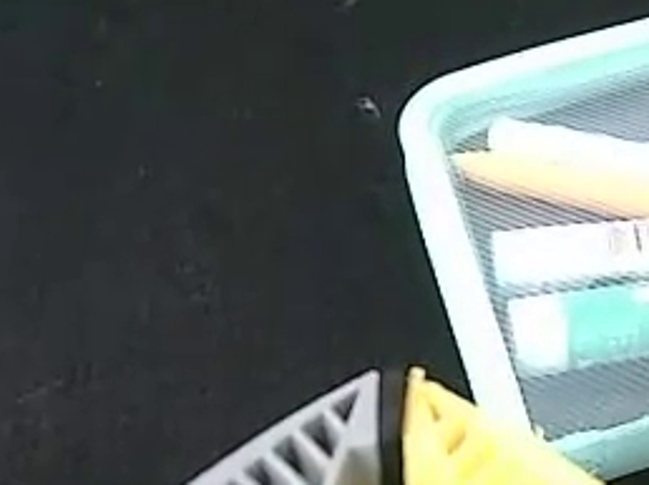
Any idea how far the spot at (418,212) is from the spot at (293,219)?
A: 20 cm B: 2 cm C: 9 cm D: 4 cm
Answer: D
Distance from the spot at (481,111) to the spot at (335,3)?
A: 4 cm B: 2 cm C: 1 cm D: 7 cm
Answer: D
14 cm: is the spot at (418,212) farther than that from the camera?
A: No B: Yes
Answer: B
